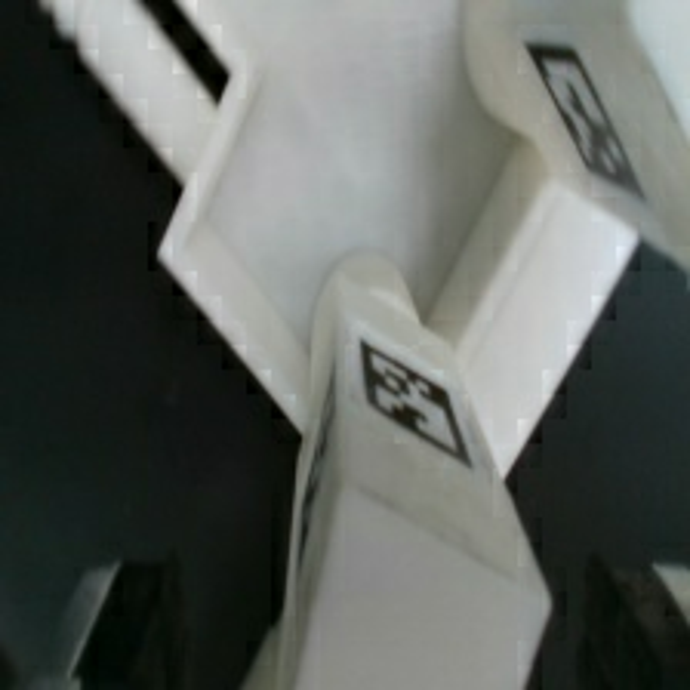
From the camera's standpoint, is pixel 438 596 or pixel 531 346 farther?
pixel 531 346

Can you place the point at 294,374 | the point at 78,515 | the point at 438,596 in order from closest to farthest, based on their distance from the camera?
the point at 438,596 → the point at 294,374 → the point at 78,515

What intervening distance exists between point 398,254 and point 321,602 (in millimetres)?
92

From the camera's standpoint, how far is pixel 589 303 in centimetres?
12.6

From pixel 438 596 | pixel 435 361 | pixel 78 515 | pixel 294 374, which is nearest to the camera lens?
pixel 438 596

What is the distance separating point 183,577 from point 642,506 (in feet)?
0.527

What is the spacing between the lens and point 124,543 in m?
0.163

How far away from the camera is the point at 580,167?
10.1 cm

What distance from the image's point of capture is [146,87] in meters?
0.121

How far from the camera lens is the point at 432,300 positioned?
0.152 m

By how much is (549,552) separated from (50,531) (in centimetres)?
17.0

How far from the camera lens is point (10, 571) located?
16.3 centimetres

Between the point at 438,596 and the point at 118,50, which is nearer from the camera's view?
the point at 438,596

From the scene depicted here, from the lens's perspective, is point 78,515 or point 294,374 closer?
point 294,374

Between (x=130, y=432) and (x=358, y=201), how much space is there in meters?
0.084

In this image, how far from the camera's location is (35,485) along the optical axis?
158mm

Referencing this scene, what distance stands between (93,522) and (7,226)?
2.28 inches

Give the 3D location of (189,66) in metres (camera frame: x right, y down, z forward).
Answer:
(-0.045, -0.043, 0.137)

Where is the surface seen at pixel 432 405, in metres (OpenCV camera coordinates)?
(0.016, 0.007, 0.095)

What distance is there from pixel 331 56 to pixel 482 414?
70 millimetres

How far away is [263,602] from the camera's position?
170 mm

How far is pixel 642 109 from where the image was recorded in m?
0.065

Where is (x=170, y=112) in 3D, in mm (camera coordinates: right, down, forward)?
(-45, -32, 123)
